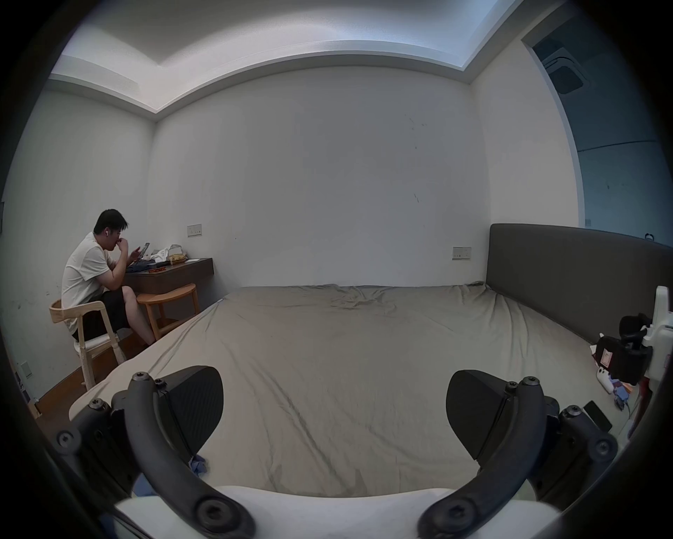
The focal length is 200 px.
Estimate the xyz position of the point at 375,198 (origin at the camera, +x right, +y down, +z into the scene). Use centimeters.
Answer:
(26.9, -50.3, 131.5)

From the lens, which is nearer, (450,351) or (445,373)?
(445,373)

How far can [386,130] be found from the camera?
1205mm

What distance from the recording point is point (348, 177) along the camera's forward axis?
129.4 cm

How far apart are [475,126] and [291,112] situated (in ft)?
4.978

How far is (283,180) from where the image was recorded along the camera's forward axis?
1318 mm

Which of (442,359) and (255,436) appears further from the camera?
(442,359)

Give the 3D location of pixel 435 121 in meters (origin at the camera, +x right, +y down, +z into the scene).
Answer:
(0.775, -1.163, 1.154)

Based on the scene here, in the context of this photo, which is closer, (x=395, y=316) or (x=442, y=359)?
(x=442, y=359)

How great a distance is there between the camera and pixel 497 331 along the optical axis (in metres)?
0.683

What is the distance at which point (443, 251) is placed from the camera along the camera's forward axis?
1.357m

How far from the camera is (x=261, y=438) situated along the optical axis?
317 millimetres

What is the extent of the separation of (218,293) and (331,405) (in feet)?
4.910

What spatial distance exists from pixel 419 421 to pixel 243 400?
448 mm

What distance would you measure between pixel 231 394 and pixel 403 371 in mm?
516

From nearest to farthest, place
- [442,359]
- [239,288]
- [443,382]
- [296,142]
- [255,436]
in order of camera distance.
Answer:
1. [255,436]
2. [443,382]
3. [442,359]
4. [296,142]
5. [239,288]

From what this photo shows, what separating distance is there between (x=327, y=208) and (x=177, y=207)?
1402 millimetres

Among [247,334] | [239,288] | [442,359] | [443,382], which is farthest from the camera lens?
[239,288]

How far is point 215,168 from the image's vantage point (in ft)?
4.293

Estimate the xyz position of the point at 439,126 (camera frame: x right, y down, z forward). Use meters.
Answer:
(0.804, -1.129, 1.159)

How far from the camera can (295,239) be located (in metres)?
1.401

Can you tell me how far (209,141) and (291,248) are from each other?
1.227 meters

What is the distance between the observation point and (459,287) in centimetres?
132.3
